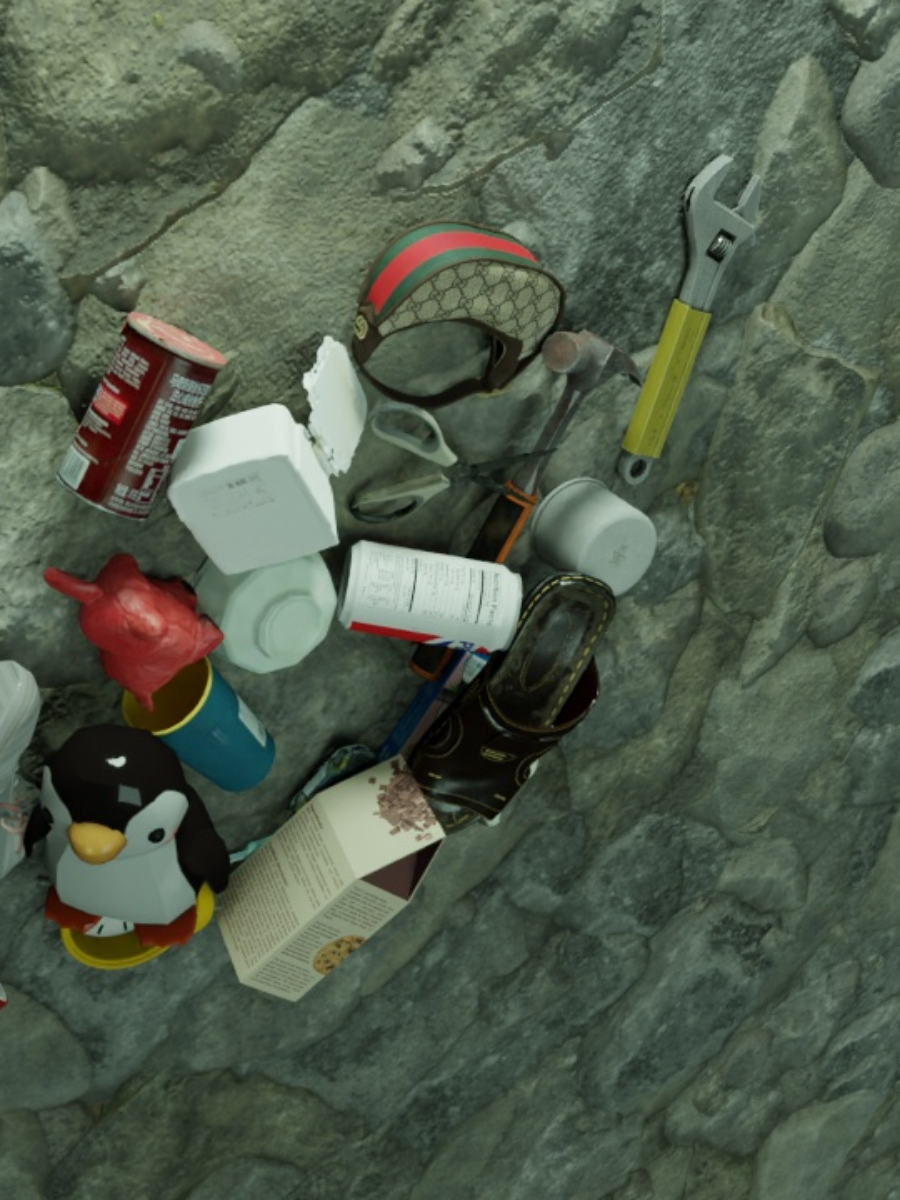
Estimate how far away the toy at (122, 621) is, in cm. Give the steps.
Edge pixels: (46, 568), (161, 688)
Physical size across the line of sight ≈ 11.8 cm
Size in the image = √((161 − 46)² + (688 − 568)²) = 166 px
Focal length ≈ 1530 px
Depth = focal length × physical size / size in the image = 1530 × 11.8 / 166 = 108.8 cm
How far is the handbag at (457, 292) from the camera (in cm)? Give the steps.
Edge pixels: (355, 315), (562, 315)
Physical size across the line of sight ≈ 15.1 cm
Size in the image = 562 − 355 = 207 px
Depth = focal length × physical size / size in the image = 1530 × 15.1 / 207 = 111.6 cm
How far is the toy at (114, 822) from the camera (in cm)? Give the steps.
Edge pixels: (140, 729), (140, 944)
Physical size across the line of sight ≈ 15.7 cm
Size in the image = 944 − 729 = 215 px
Depth = focal length × physical size / size in the image = 1530 × 15.7 / 215 = 111.7 cm
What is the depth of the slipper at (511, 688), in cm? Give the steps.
Edge pixels: (609, 589), (434, 814)
Physical size across the line of sight ≈ 23.4 cm
Size in the image = √((609 − 434)² + (814 − 589)²) = 285 px
Depth = focal length × physical size / size in the image = 1530 × 23.4 / 285 = 125.6 cm
